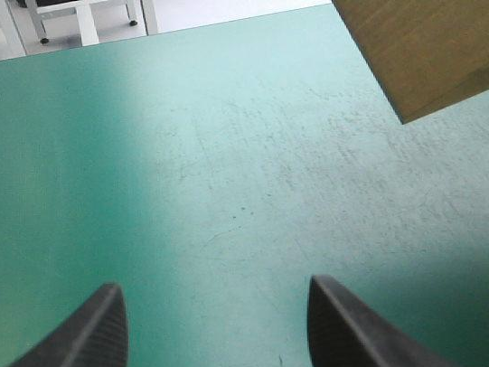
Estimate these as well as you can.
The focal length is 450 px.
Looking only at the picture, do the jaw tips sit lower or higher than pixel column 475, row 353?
In the picture, the jaw tips appear higher than pixel column 475, row 353.
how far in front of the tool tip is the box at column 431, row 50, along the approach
14.7 cm from the fingertips.
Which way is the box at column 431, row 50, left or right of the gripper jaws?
Hmm, right.
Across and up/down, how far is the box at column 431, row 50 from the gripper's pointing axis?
You'd move 11.6 cm to the right and 5.9 cm up.
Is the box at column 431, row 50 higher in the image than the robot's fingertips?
Yes.
